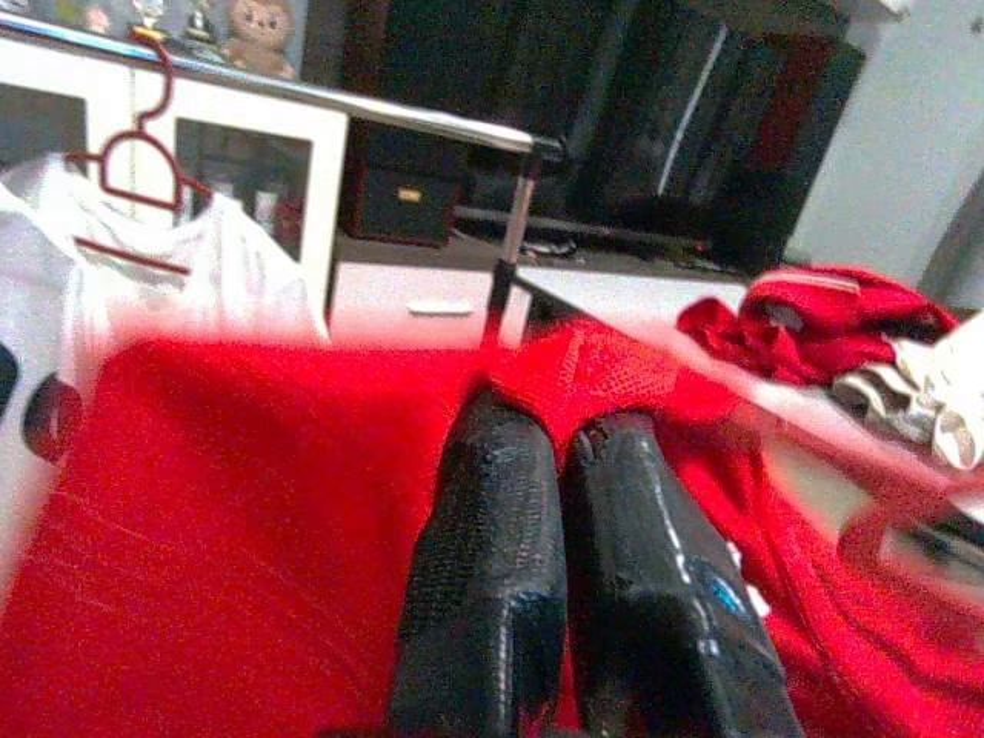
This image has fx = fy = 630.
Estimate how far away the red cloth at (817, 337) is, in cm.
82.7
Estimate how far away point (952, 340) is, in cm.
69.7
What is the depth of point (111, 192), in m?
0.556
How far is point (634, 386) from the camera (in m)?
0.083
